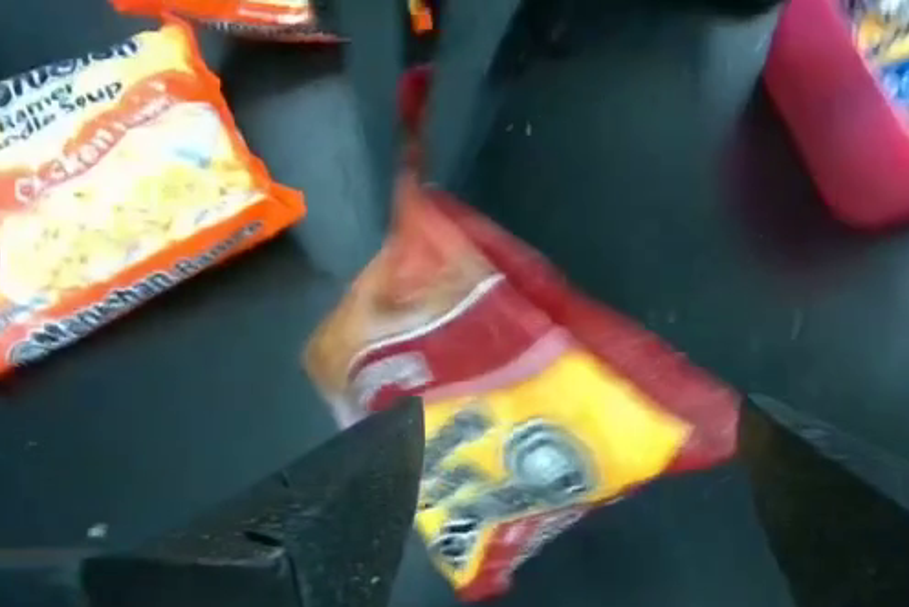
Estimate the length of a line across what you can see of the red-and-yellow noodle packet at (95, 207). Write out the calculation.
Actual span ≈ 10.9 cm
Edges: (27, 72), (142, 301)
Span in the image = √((142 - 27)² + (301 - 72)²) = 256 px
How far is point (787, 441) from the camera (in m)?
0.090
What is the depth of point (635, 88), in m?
0.313
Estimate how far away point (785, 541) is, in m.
0.092
